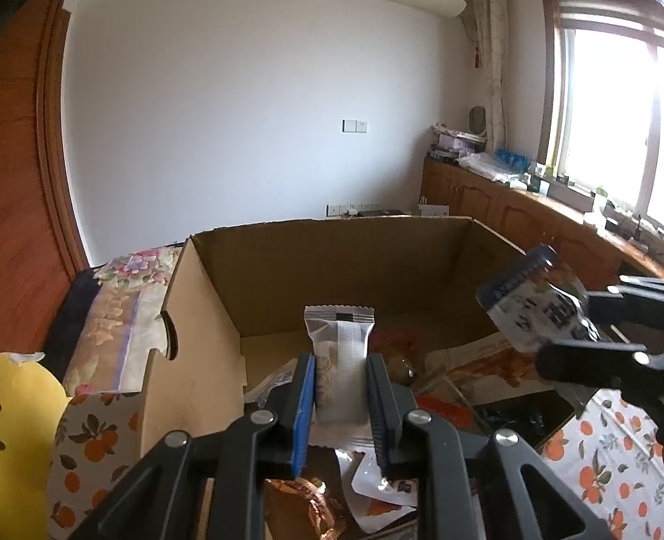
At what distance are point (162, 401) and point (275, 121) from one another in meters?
1.792

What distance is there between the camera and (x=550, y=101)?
1184 millimetres

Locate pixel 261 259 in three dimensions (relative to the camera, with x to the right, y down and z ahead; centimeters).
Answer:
(-6.5, -1.1, 25.9)

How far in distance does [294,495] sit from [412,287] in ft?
0.831

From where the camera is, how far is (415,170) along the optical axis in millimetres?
2049

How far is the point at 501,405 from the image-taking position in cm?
18.7

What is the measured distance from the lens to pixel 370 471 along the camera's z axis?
0.156 meters

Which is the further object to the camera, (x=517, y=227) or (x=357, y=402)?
(x=517, y=227)

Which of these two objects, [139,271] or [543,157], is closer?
[139,271]

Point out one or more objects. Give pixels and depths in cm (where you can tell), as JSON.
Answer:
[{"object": "slim white bar", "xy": [342, 367], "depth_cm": 11.3}, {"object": "orange-print cloth", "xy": [615, 469]}, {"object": "open box", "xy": [345, 255], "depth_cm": 28.1}]

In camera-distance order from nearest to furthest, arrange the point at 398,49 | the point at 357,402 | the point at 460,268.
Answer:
the point at 357,402 → the point at 460,268 → the point at 398,49

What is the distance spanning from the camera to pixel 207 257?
243mm

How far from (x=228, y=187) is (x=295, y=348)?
1656 mm

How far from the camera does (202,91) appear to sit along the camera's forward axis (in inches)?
52.16

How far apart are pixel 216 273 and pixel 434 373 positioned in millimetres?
222

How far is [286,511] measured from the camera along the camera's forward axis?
0.469 feet

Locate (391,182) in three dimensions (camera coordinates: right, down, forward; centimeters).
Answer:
(43.6, -65.7, 204.3)

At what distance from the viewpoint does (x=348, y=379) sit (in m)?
0.109
